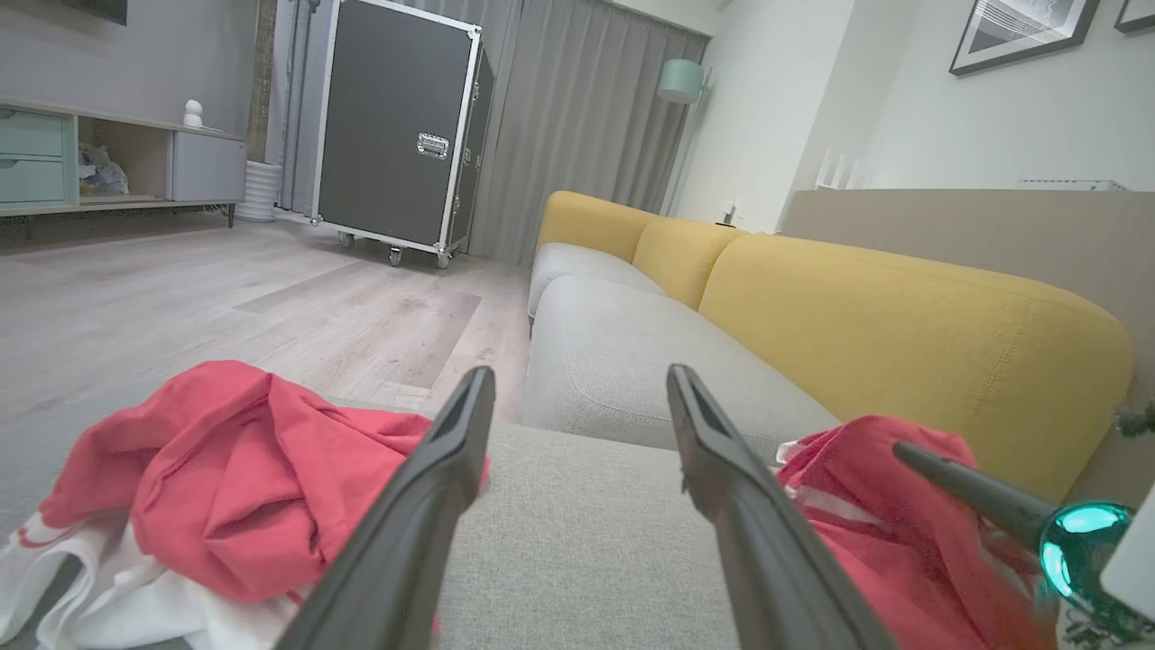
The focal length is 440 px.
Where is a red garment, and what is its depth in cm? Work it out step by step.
Pixel: (250, 468)
Edge pixels: (190, 577), (271, 375)
Apparent size = sqrt((271 - 190)^2 + (577 - 375)^2) = 218 px
True size ≈ 10.0 cm
Depth = focal length * true size / apparent size = 440 * 10.0 / 218 = 20.2 cm
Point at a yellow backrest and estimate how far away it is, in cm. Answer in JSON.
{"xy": [960, 348], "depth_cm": 69.5}
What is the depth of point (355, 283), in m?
2.005
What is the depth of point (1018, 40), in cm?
120.3
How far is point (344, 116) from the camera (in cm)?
220.8
